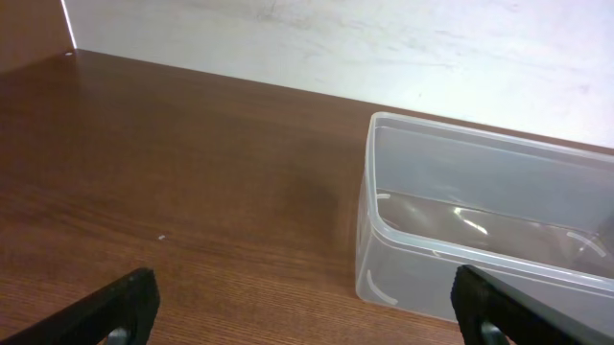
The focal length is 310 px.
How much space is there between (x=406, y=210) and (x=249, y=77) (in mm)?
418

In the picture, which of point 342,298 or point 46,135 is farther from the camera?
point 46,135

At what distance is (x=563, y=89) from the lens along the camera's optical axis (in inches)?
21.42

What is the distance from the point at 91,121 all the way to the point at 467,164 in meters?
0.499

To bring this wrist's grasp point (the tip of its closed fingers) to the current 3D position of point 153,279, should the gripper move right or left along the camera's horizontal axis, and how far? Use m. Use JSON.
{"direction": "left", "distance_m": 0.046}

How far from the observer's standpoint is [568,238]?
367mm

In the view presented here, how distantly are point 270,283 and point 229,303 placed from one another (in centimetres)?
3.7

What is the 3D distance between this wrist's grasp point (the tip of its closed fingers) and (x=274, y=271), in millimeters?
194

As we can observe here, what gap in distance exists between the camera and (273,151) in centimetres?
43.1

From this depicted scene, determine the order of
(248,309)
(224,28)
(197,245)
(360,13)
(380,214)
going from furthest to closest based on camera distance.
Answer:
(224,28), (360,13), (380,214), (197,245), (248,309)

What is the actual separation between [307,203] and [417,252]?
0.174 m

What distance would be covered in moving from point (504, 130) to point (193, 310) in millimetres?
611

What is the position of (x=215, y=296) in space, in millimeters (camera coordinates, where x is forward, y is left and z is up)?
(253, 76, -101)

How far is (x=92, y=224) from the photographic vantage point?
295mm

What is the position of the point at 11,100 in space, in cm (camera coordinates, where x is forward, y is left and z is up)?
(45.4, 43.8, 10.8)

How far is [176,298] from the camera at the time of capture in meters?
0.247

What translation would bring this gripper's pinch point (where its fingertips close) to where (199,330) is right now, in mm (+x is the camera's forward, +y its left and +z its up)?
(135, 81, -83)

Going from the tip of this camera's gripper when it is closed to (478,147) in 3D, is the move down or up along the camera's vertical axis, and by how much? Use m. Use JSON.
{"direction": "up", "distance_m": 0.063}

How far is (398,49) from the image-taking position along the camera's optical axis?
21.66 inches

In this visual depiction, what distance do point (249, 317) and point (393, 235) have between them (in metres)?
0.132

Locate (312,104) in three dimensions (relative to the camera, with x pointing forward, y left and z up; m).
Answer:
(0.568, -0.006, 0.125)

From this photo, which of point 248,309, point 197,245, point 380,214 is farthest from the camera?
point 380,214

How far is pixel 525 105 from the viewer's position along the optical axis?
571 mm

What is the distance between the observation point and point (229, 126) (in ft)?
1.547

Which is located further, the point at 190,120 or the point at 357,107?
the point at 357,107

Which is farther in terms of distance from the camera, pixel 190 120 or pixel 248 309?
pixel 190 120

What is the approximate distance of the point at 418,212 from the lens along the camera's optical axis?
0.369 m
